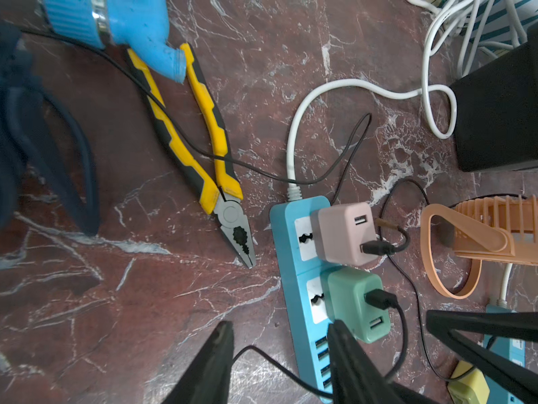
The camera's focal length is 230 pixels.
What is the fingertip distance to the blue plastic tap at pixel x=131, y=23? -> The blue plastic tap at pixel x=131, y=23 is 7.6 in away.
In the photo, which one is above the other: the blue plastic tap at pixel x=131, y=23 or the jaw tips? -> In the photo, the blue plastic tap at pixel x=131, y=23 is above the jaw tips.
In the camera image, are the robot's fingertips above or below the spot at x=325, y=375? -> In the camera image, the robot's fingertips are above the spot at x=325, y=375.
